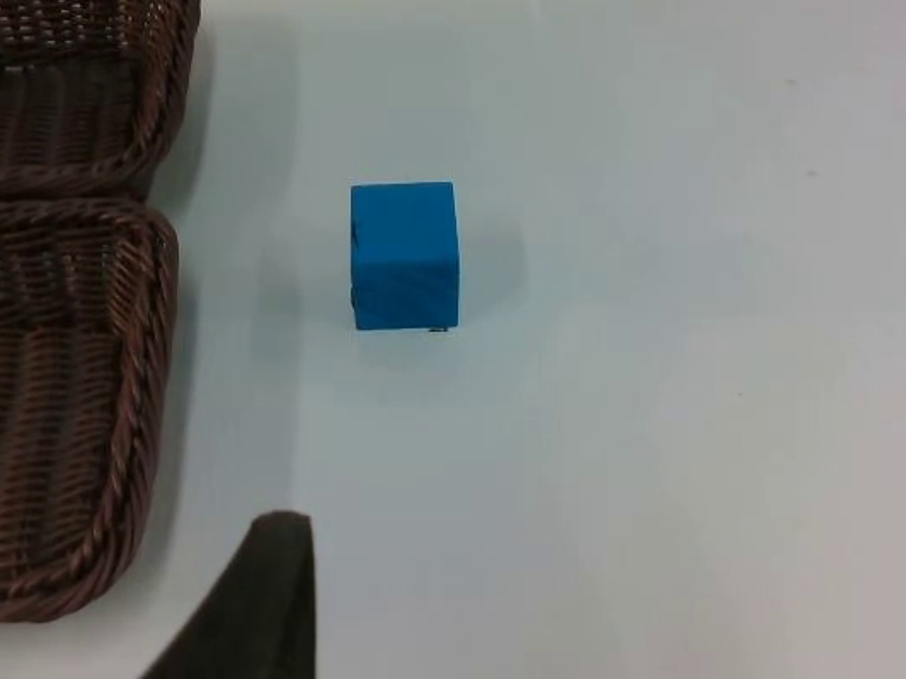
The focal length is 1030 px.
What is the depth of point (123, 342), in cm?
47.4
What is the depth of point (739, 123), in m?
0.563
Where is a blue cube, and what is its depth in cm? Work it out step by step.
Location: (404, 245)
Edge pixels: (405, 184), (405, 327)
Apparent size = 327 - 184 = 143 px
Physical size ≈ 6.6 cm
Distance from the camera = focal length × physical size / apparent size = 1030 × 6.6 / 143 = 47.5 cm
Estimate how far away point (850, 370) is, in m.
0.455
